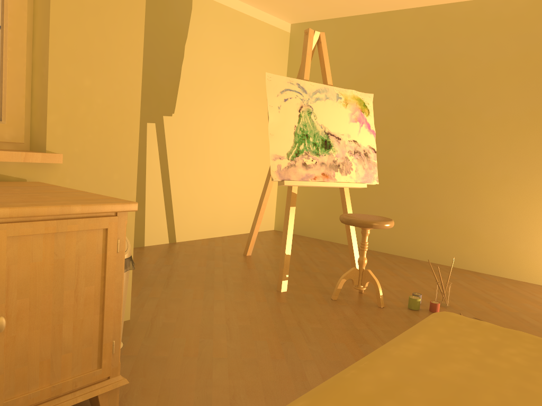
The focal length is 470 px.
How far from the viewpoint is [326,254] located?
4450 millimetres

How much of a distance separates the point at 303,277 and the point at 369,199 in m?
1.64

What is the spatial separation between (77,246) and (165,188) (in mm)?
2900

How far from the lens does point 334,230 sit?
5116mm

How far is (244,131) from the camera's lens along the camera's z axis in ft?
16.4

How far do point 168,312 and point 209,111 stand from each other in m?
2.49

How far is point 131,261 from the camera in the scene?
2.04m

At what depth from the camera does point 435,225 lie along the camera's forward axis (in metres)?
4.43

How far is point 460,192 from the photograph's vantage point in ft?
14.0

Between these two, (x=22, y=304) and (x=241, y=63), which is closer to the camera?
(x=22, y=304)

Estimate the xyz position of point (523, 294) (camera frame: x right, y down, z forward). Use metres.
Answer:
(1.92, 0.69, 3.57)

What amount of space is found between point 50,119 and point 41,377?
42.7 inches

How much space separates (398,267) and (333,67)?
7.43 ft

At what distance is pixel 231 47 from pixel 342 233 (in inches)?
88.3

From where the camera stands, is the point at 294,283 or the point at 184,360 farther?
the point at 294,283

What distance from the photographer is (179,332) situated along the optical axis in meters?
2.31

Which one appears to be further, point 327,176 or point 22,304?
point 327,176

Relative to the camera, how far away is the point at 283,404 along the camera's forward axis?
68.0 inches

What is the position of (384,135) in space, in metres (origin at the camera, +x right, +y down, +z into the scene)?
(1.14, -0.68, 4.72)

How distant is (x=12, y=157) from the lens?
1.83 metres

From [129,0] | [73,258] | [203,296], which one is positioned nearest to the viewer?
[73,258]

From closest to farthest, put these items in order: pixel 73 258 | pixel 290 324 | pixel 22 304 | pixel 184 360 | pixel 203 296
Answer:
pixel 22 304 → pixel 73 258 → pixel 184 360 → pixel 290 324 → pixel 203 296

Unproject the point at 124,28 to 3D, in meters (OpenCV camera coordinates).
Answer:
(-0.68, -0.81, 2.19)
